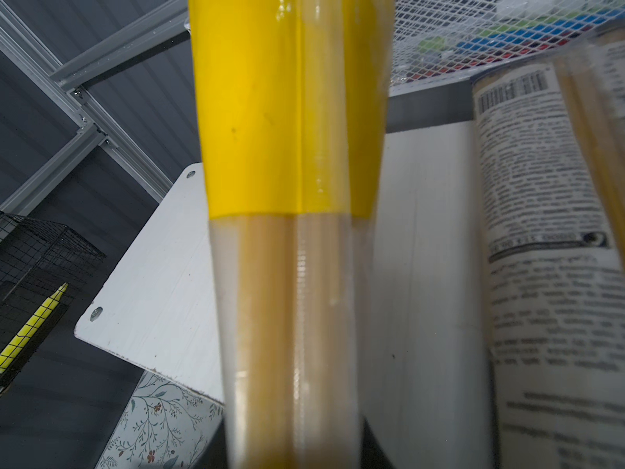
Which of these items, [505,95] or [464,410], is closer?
[464,410]

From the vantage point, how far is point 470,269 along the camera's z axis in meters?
0.134

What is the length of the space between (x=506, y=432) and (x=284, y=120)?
110mm

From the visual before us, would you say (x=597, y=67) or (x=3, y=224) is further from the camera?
(x=3, y=224)

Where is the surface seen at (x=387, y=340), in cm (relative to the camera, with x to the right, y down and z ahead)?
(3.5, 4.7, 12.8)

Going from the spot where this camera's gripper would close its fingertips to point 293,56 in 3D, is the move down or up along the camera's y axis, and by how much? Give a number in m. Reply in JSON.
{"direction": "up", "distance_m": 0.086}

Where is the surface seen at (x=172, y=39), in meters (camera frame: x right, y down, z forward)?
(-0.212, -0.275, 0.374)

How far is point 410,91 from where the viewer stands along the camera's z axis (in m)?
0.226

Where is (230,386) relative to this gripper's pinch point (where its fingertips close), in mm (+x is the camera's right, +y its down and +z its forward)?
(-11, -16, -36)

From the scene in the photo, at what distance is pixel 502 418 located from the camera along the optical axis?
91mm

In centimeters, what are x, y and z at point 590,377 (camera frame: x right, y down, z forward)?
(7.7, 3.7, 8.0)

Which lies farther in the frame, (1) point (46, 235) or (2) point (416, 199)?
(1) point (46, 235)

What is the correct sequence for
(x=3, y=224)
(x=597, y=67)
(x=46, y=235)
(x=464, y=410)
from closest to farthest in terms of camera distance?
(x=464, y=410)
(x=597, y=67)
(x=3, y=224)
(x=46, y=235)

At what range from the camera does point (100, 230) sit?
1.820ft

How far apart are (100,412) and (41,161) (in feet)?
1.681

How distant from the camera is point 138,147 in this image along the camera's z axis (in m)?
0.592

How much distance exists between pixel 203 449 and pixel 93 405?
72.1 centimetres

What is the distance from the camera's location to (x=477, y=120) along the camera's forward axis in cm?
16.8

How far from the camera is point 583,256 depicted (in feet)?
0.315

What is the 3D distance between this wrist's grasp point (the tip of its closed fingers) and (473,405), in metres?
0.070

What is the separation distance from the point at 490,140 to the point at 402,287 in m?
0.090

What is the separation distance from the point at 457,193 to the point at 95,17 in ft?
1.829

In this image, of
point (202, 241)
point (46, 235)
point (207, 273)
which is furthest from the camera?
point (46, 235)

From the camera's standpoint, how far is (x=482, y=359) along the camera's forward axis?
4.42 inches

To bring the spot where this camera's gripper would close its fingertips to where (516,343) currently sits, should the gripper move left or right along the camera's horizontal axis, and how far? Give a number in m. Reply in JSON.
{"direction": "right", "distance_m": 0.077}

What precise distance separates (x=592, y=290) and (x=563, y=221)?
0.089 feet

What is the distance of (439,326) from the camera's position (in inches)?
4.88
